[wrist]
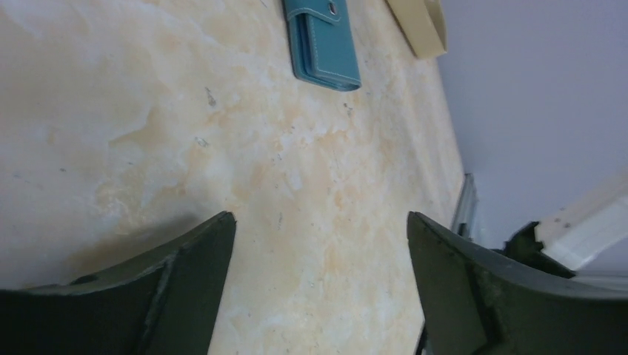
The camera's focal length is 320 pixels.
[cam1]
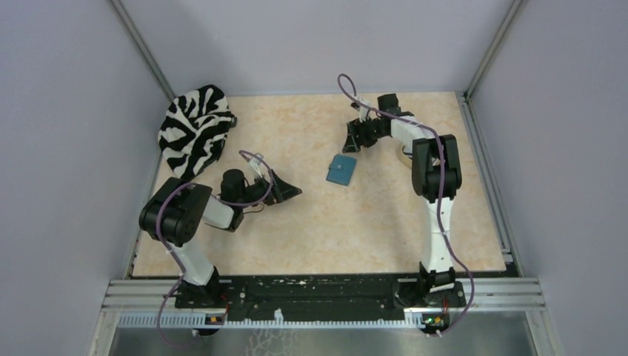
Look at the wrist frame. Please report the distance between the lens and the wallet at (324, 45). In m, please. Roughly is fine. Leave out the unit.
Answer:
0.24
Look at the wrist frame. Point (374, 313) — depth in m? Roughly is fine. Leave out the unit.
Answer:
0.28
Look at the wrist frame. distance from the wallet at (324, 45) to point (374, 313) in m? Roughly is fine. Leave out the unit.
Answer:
0.23
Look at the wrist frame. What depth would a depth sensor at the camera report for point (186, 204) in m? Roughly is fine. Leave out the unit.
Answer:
0.15
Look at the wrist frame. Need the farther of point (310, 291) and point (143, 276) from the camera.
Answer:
point (310, 291)
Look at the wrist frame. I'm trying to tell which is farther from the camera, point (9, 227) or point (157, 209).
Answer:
point (157, 209)
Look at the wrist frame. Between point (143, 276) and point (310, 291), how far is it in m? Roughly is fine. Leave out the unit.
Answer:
0.15
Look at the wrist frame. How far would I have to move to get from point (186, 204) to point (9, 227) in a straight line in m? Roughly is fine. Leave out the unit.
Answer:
0.06
